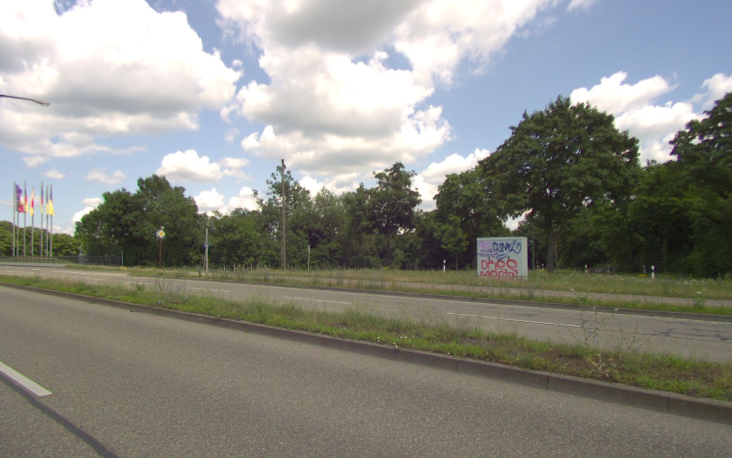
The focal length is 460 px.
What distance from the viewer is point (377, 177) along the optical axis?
43685mm

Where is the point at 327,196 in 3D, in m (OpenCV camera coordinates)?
(-4.24, -3.39, 49.17)

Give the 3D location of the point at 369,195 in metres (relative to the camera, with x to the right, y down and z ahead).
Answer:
(0.21, -2.98, 42.84)

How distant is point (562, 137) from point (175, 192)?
125 ft

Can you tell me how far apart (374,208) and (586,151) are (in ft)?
55.7

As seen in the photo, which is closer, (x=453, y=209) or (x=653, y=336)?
(x=653, y=336)

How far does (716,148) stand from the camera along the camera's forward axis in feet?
115

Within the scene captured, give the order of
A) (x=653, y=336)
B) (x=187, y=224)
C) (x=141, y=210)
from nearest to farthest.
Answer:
(x=653, y=336) → (x=187, y=224) → (x=141, y=210)

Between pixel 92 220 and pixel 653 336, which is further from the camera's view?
pixel 92 220

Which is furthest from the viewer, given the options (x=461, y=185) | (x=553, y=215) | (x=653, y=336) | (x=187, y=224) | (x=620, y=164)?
(x=461, y=185)

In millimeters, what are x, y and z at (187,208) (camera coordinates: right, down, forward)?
(-18368, -2083, 46216)

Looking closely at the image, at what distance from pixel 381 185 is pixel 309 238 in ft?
29.5

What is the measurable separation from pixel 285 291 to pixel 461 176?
47.3m

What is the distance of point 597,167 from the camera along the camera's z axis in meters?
33.2

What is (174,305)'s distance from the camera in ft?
32.3

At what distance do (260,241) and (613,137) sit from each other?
33459 mm

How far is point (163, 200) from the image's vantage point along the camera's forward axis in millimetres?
45636

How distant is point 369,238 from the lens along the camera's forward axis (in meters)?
51.2

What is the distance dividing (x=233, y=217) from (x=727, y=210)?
4383 cm

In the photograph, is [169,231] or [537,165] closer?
[537,165]

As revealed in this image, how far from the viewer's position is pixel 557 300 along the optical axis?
13798 mm

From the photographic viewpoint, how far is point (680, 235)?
50.7m

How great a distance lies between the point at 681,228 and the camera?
55294 mm
